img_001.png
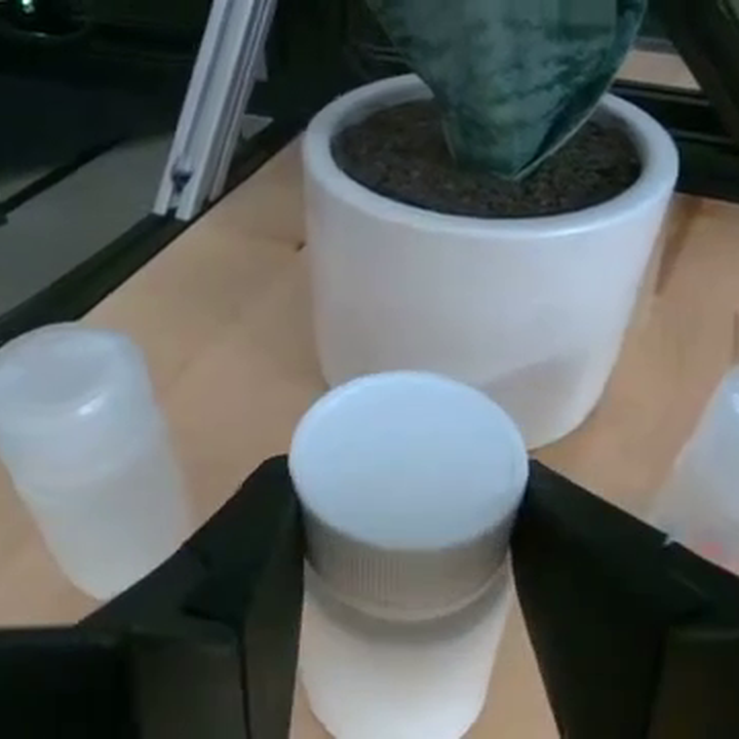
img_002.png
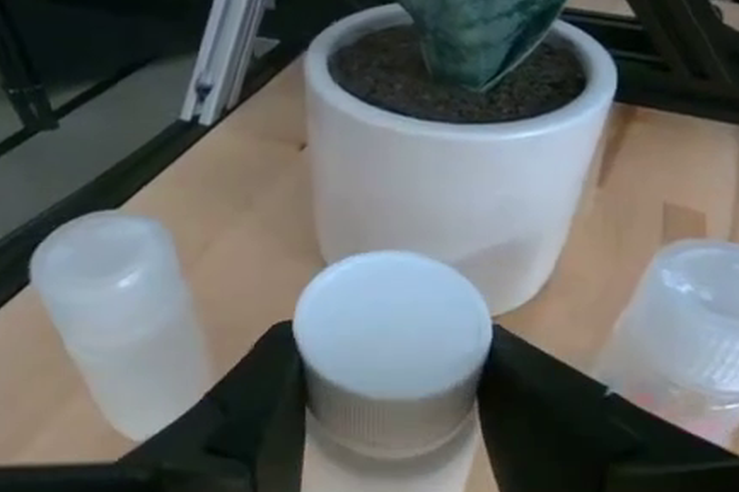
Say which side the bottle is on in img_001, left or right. Left
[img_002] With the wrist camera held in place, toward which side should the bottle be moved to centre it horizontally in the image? Right
